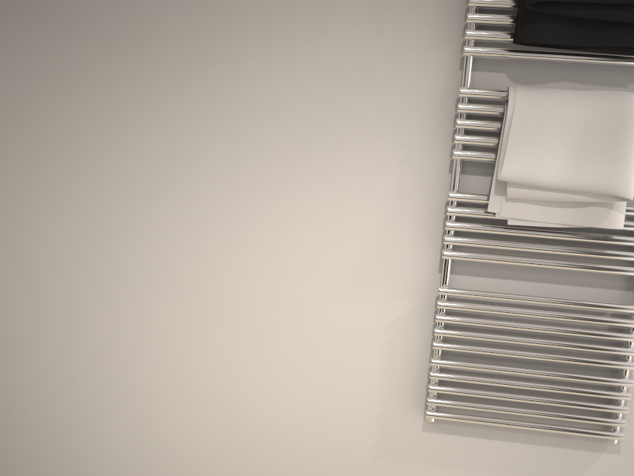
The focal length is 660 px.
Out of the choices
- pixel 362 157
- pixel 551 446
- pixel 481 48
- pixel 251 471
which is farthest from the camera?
pixel 251 471

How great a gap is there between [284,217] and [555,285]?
669mm

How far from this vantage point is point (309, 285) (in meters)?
1.64

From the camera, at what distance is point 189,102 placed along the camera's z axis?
5.17 feet

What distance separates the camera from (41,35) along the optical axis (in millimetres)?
1588

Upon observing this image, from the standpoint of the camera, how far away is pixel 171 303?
1.70 metres

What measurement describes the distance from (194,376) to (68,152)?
2.15ft

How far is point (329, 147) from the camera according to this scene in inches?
61.2

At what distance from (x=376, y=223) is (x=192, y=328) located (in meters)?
0.55

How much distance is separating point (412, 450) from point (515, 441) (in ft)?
0.86

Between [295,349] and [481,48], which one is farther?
[295,349]

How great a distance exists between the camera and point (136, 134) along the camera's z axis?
1611 millimetres

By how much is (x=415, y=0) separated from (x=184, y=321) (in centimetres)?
97

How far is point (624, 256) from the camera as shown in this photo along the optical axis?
1.47 metres

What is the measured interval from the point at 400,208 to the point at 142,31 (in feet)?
2.44

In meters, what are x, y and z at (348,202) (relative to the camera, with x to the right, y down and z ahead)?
(0.08, -0.08, 1.58)

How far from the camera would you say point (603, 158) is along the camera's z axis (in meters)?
1.38

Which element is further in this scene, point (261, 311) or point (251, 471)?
point (251, 471)

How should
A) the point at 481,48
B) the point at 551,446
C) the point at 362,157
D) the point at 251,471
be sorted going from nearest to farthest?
the point at 481,48, the point at 362,157, the point at 551,446, the point at 251,471

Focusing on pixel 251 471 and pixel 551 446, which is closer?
pixel 551 446

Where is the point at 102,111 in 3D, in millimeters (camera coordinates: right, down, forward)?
(-525, -310, 1610)

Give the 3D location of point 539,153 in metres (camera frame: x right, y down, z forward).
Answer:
(0.48, -0.18, 1.40)

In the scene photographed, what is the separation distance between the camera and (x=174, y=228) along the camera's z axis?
1653 mm
